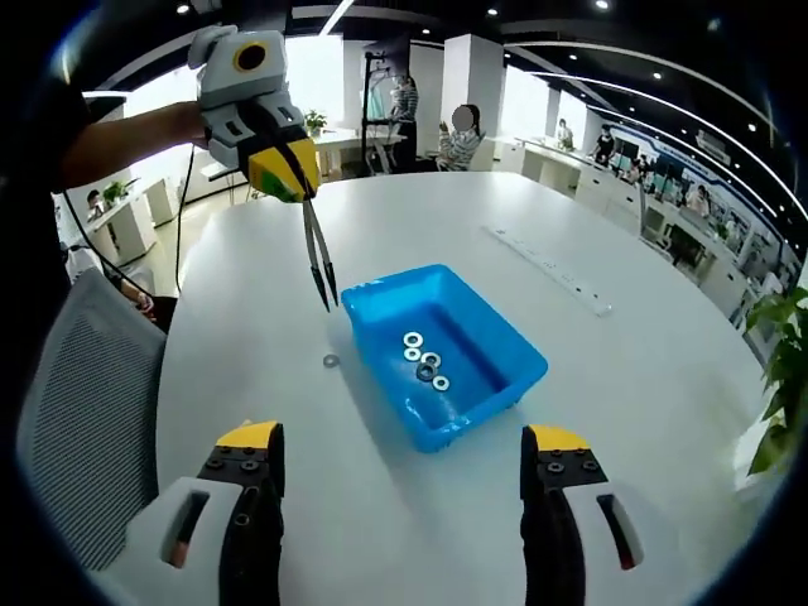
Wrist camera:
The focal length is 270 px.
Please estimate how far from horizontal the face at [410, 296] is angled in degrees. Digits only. 80
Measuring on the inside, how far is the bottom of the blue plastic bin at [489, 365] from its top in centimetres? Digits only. 5.0
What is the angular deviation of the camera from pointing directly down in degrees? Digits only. 49
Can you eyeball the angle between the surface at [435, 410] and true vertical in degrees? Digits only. 89
